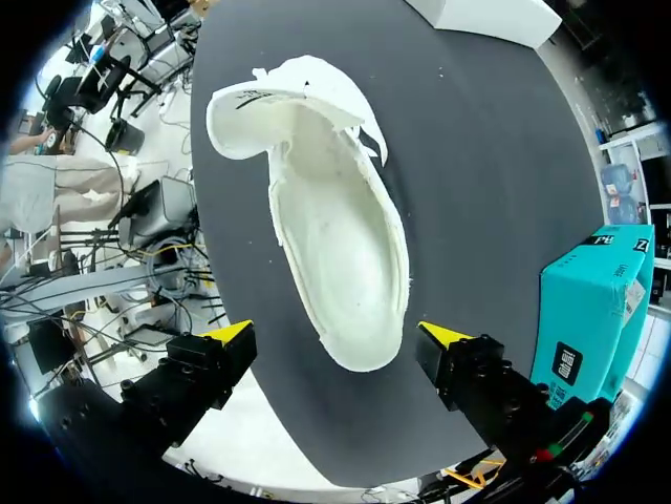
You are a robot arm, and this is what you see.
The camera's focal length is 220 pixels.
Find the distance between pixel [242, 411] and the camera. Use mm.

It's about 1099 mm away.

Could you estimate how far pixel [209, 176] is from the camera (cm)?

Estimated at 23.2 cm.

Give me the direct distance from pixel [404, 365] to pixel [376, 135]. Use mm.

Around 262 mm, point to point.

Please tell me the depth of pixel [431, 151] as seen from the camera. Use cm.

21.2 cm or so.

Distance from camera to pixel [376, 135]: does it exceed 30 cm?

No.

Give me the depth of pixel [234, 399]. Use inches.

That's 43.2 in.

